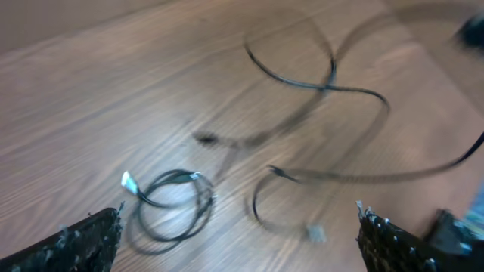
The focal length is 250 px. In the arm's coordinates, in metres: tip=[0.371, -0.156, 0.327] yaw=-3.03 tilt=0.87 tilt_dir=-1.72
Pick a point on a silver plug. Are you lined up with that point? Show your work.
Silver plug: at (128, 182)
Spot straight below the gripper: (180, 230)
Error right in the image: about -0.088 m
Error up in the image: about 0.070 m
Image right, in the arm's axes = (cos(yaw), sin(yaw)) = (cos(-3.03), sin(-3.03)) = (-0.994, -0.111)
Image up, in the arm's axes = (-sin(yaw), cos(yaw)) = (0.111, -0.994)
Move = error right * image right + error up * image up = -0.088 * (-0.994, -0.111) + 0.070 * (0.111, -0.994) = (0.095, -0.060) m
Goal = tip + move = (0.371, -0.156) + (0.095, -0.060) = (0.466, -0.216) m
Distance to move = sqrt(0.095^2 + (-0.060)^2) = 0.112 m
Lined up (within 0.02 m)? 0.112 >= 0.02, so no
